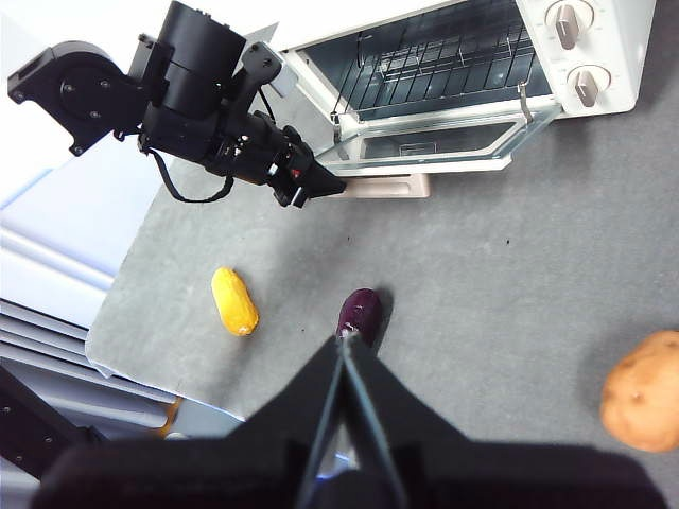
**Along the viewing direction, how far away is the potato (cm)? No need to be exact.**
The depth is 34 cm.

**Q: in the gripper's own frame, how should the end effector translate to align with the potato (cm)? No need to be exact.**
Jog 21 cm right and 14 cm down.

